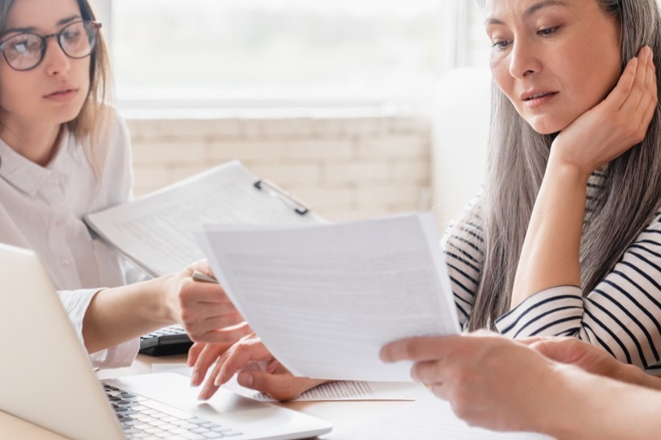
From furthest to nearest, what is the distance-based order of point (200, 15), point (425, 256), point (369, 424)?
point (200, 15)
point (369, 424)
point (425, 256)

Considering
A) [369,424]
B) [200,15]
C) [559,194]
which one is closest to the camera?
[369,424]

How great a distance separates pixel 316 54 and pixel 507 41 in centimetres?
262

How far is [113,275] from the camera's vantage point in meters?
2.36

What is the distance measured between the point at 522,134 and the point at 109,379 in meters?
0.80

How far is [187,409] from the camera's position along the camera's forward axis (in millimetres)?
1441

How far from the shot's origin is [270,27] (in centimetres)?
421

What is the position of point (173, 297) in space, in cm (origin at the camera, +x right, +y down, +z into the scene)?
(-22, 11, 156)

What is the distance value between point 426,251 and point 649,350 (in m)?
0.56

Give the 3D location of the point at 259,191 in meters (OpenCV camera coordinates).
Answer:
(-0.15, -0.06, 2.34)

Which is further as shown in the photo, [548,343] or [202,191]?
[202,191]

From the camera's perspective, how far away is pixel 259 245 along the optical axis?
113 centimetres

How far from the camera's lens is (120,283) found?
2379 mm

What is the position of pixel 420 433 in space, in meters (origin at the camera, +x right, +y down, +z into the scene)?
(0.11, 0.26, 1.35)

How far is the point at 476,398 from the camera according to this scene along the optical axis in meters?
1.18

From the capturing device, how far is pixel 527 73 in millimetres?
1704

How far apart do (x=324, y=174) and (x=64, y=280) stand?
1988 mm

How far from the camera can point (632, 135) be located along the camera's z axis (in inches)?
65.4

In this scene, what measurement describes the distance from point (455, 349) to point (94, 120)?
4.82ft

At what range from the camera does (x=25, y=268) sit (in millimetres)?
1210

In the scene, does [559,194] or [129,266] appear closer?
[559,194]

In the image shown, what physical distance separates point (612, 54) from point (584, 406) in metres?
0.75

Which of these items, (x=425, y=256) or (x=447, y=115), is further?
(x=447, y=115)
